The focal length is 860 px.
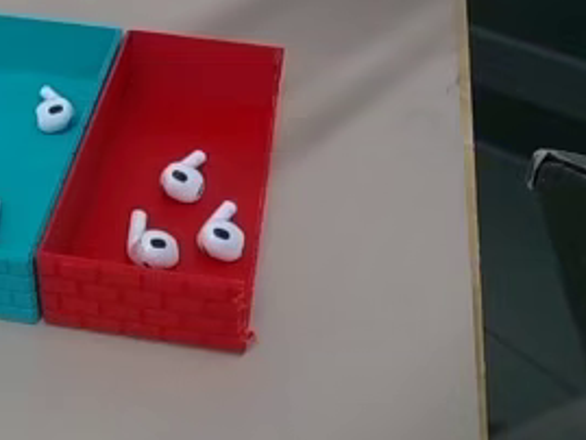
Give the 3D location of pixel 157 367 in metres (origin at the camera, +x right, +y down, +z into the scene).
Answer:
(-0.044, 0.047, 0.277)

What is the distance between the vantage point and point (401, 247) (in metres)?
0.333

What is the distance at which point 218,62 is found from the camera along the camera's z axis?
1.196 feet

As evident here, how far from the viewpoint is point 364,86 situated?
0.405 meters

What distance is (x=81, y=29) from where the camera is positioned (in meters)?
0.359

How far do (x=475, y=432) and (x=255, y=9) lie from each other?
254mm

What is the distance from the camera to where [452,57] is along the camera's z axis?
1.411ft

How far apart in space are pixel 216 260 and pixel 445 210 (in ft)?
0.323

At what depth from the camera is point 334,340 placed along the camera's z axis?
0.296 meters

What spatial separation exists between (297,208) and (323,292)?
0.144 feet

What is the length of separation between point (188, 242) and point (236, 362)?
2.09 inches

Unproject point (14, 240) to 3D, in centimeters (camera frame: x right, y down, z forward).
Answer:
(-9.9, 0.8, 29.5)

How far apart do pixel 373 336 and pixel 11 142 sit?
0.162 meters

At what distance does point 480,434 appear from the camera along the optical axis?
281mm

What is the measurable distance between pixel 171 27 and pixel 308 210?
142 millimetres

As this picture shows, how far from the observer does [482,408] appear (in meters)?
0.289

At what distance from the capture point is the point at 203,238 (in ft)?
1.006

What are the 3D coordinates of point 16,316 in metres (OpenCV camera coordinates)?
(-0.092, 0.033, 0.279)
